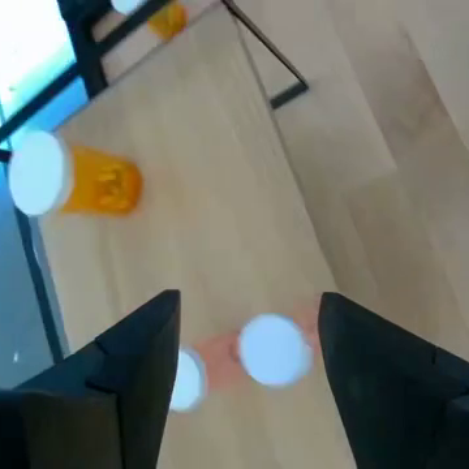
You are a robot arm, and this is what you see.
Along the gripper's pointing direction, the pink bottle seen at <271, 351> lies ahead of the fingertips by 0.04 m.
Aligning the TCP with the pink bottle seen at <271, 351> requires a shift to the right.
